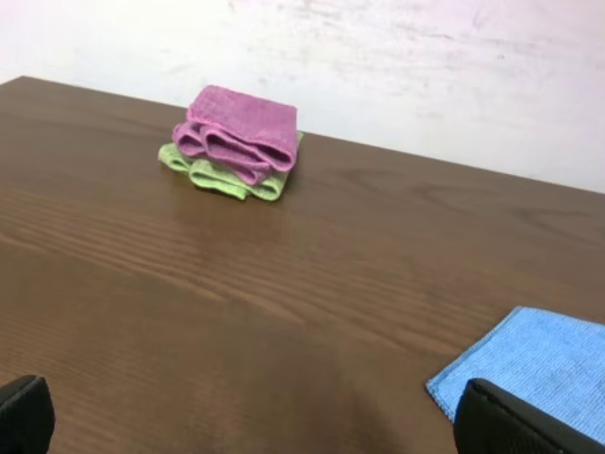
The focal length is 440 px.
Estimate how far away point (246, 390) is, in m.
0.279
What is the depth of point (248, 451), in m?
0.247
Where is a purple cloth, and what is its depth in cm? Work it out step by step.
Pixel: (239, 131)
Edge pixels: (184, 122), (295, 151)
Apparent size = √((295 - 184)² + (151 - 122)²) = 115 px
Physical size ≈ 10.8 cm
Distance = focal length × physical size / apparent size = 440 × 10.8 / 115 = 41.3 cm
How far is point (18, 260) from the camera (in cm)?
35.4
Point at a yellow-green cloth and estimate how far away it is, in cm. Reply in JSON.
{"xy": [210, 176], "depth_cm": 44.2}
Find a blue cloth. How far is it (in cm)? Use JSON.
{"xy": [596, 373], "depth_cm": 31.2}
